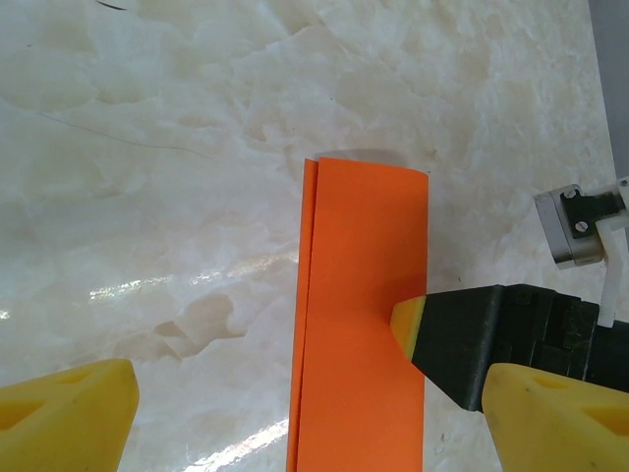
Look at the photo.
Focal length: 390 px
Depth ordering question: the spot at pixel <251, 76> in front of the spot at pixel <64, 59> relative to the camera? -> No
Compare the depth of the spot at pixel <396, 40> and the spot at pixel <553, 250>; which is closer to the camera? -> The spot at pixel <553, 250>
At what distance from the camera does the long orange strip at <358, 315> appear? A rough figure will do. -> About 248mm
